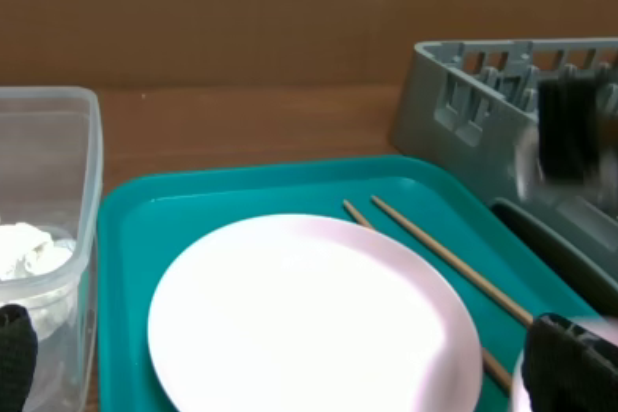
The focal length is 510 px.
[INFO] the teal serving tray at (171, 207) offset from gripper (L/R): 8.7 cm to the left
